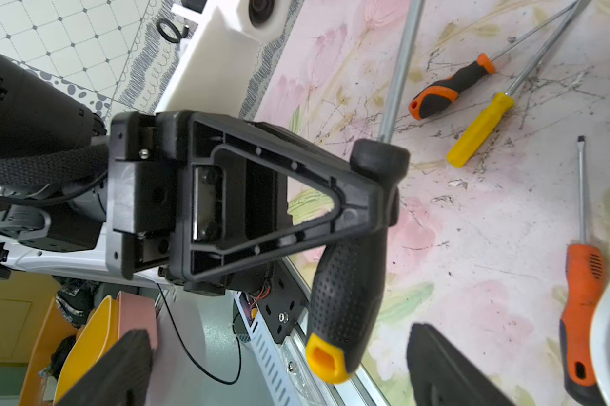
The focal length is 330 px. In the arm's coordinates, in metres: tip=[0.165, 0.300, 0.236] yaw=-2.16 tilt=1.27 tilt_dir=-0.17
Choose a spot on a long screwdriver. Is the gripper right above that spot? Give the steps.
Long screwdriver: pixel (349, 277)
Where the gripper would land: (561, 376)
Offset right in the picture ≈ 0.006 m (measured parallel to the ground, though from here the point appears left of the landing spot)
Offset up in the picture ≈ 0.022 m
Picture right, in the arm's axes = (cos(yaw), sin(yaw)) = (cos(-2.16), sin(-2.16)) = (-0.556, -0.831)
Picture up, in the arm's axes = (-sin(yaw), cos(yaw)) = (0.831, -0.556)
Move = offset right · picture right + offset up · picture up = 0.006 · (-0.556, -0.831) + 0.022 · (0.831, -0.556) = (0.015, -0.017) m
Target = tip + move = (0.165, 0.300) + (0.015, -0.017) = (0.180, 0.283) m
Length of the move = √(0.015² + (-0.017)²) = 0.023 m
Lined up (within 0.02 m)? 0.023 ≥ 0.02, so no
